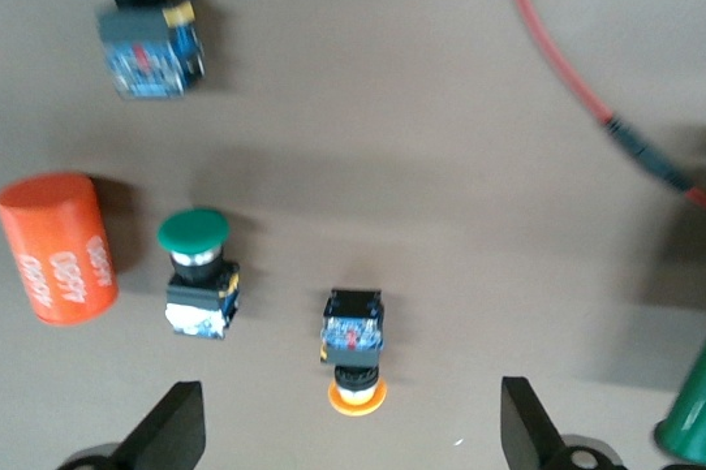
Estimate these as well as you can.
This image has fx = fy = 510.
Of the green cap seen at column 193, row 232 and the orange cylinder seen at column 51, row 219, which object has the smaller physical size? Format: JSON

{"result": "green cap"}

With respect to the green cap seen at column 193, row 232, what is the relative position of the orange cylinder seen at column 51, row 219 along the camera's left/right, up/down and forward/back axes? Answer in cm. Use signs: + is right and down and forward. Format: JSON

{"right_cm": -7.1, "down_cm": -0.8, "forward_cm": -1.7}

